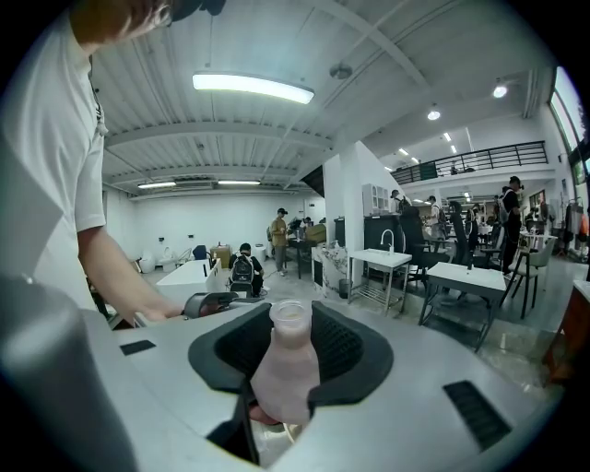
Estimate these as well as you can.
1. How far off is point (x=182, y=145) from whoever took this picture? Report lengths in feet.
6.8 ft
2. How long would a straight line from point (x=312, y=132) to point (x=206, y=165) be? Report lengths in feet.
9.2 ft
3. Which one's further back, point (x=206, y=165) or point (x=312, y=132)?
point (x=206, y=165)
4. Point (x=188, y=276) is how far from the camera? Report lengths in feet.
6.0 ft
